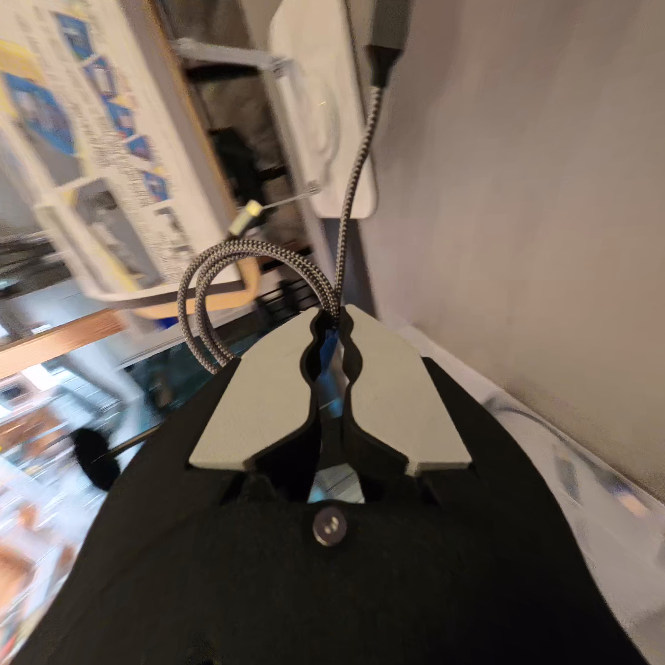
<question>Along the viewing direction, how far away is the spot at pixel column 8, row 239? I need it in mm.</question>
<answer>Approx. 2781 millimetres</answer>
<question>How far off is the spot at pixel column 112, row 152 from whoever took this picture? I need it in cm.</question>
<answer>Approx. 28.2 centimetres</answer>
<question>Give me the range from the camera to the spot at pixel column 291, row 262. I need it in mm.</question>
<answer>Approx. 124 millimetres</answer>
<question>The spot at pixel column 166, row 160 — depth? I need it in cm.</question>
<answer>Approx. 27.0 centimetres</answer>
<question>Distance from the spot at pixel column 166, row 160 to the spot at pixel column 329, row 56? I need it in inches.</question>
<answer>Approx. 7.6 inches</answer>
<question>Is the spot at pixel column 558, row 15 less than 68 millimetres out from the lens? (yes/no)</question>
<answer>No</answer>
